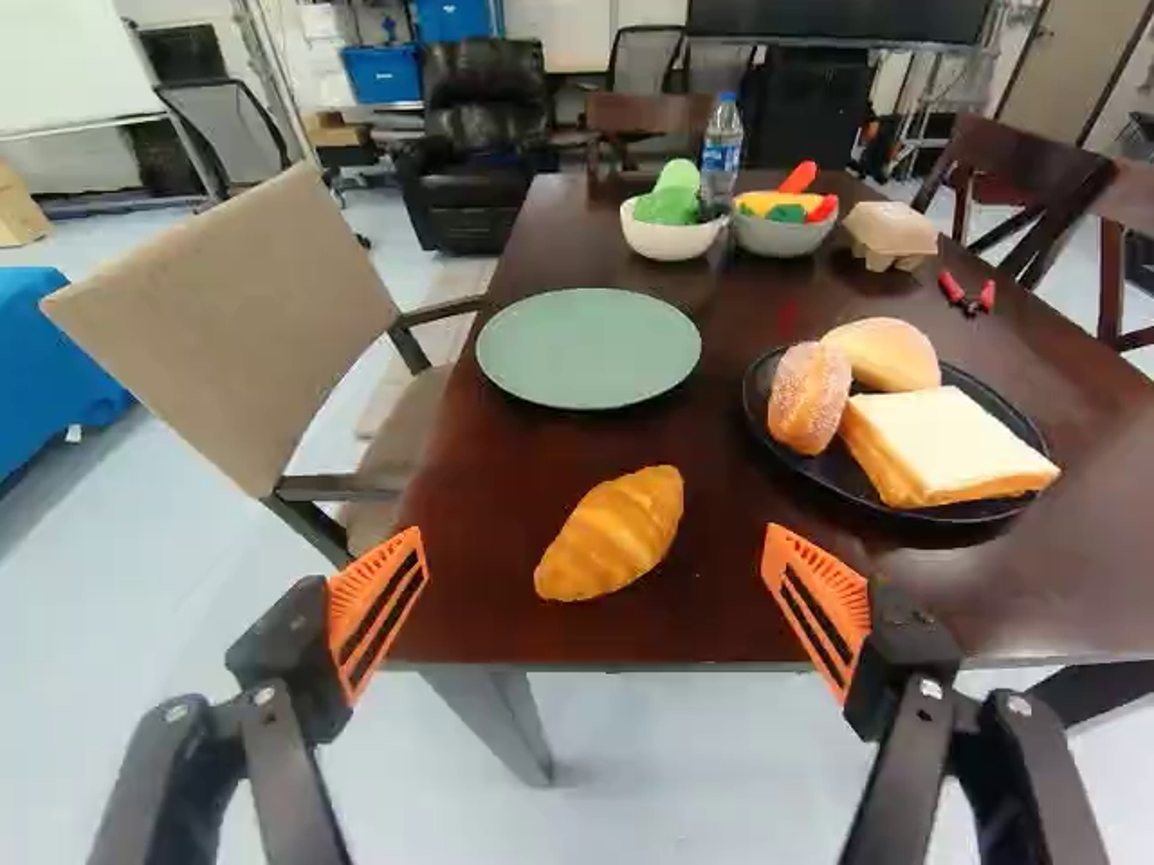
Actual length of the golden croissant at column 619, row 532, please. I need it in cm.
=> approximately 12.0cm
gripper aperture needed for the golden croissant at column 619, row 532? I need it in cm.
=> approximately 6.4cm
The golden croissant at column 619, row 532 from the black plate at column 835, row 469, distance? I need it in cm.
=> approximately 21.3cm
Between the black plate at column 835, row 469 and the round green plate at column 574, row 346, what's closest to the camera?
=> the black plate
